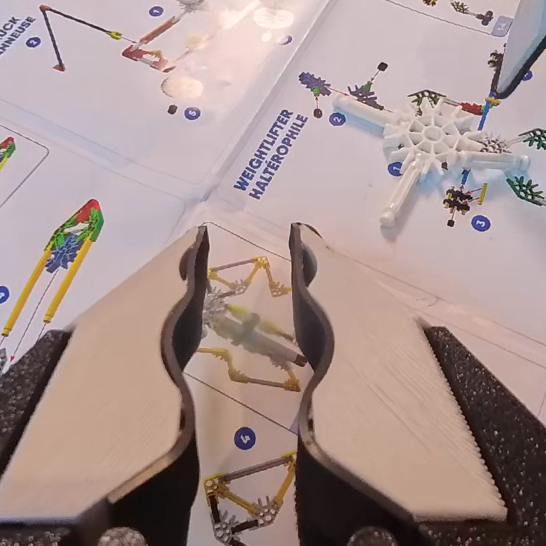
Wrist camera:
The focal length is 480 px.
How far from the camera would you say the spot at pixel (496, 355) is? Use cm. About 16.5 centimeters from the camera.
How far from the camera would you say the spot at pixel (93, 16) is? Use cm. About 23.0 centimeters from the camera.
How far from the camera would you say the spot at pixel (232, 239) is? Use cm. About 18.4 centimeters from the camera.
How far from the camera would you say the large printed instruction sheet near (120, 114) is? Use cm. About 20.7 centimeters from the camera.
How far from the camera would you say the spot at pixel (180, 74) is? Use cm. About 21.6 centimeters from the camera.
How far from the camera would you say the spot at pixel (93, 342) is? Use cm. About 9.1 centimeters from the camera.
